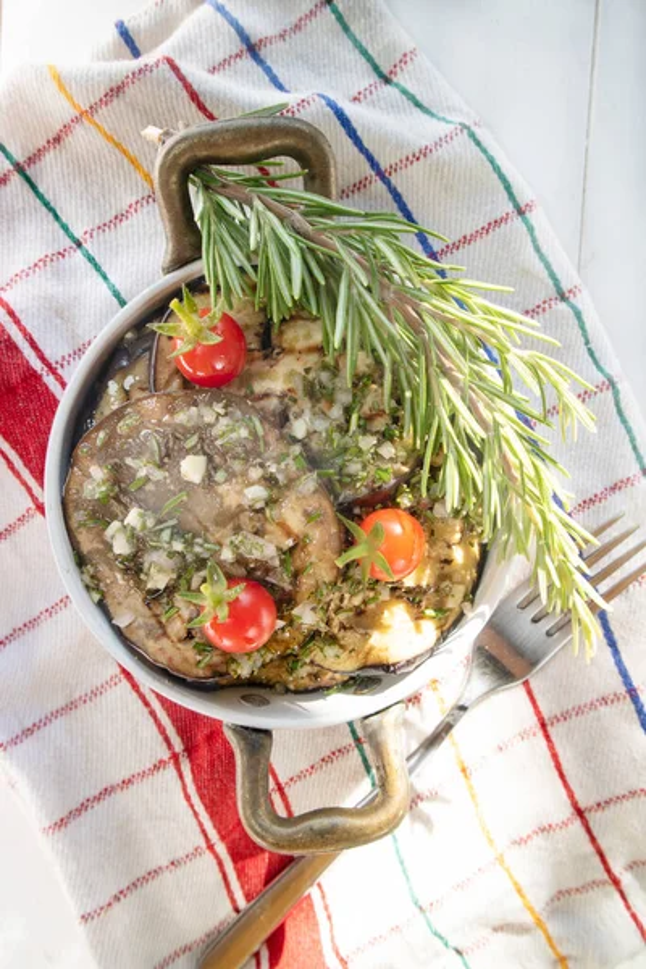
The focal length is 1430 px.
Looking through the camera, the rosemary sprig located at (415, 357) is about 45.9 centimetres away.
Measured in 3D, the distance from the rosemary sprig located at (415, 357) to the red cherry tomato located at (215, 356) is 6.4 centimetres.
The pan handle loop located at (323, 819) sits 46.7 centimetres from the camera.
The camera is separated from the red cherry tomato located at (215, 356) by 45.6 centimetres.
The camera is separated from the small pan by 48.4 centimetres.
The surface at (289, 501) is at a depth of 45.6 centimetres.
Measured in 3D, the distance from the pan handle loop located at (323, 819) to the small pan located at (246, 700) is 4.8 centimetres.
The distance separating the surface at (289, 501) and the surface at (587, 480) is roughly 16.1 centimetres.
